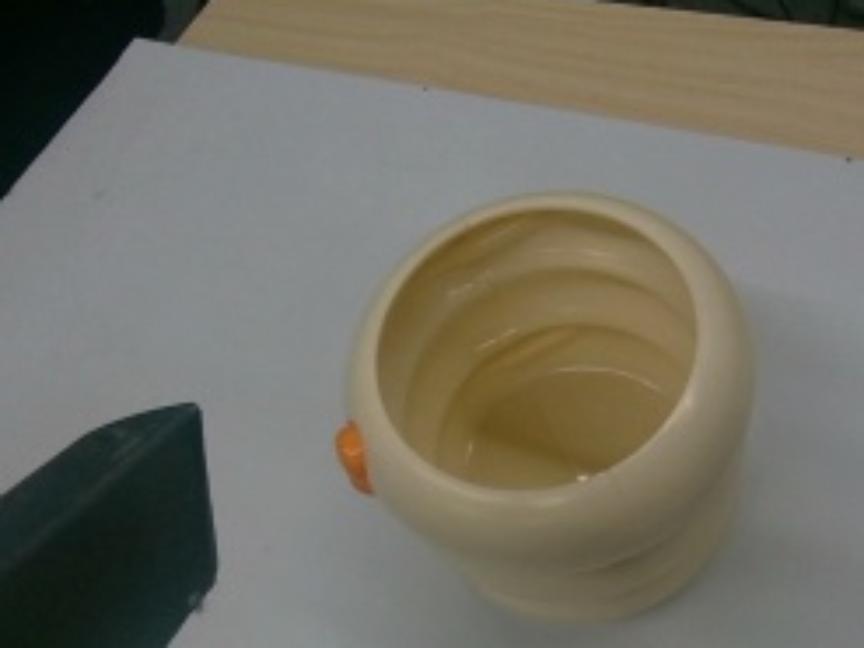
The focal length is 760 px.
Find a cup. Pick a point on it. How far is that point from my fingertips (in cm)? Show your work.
Where the fingertips would meet: at (566, 425), depth ≈ 11.2 cm
Cup: at (550, 373), depth ≈ 26.3 cm
Ahead = object depth - fingertip depth = 26.3 - 11.2 = 15.1 cm
Right of the fingertips ≈ 0.7 cm
Down from the fingertips ≈ -0.9 cm
Total distance = √(ahead² + right² + down²) = √(15.1² + 0.7² + (-0.9)²) = 15.1 cm
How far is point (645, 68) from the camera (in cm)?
37.2
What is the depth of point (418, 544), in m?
0.265
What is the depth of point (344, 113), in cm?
37.4
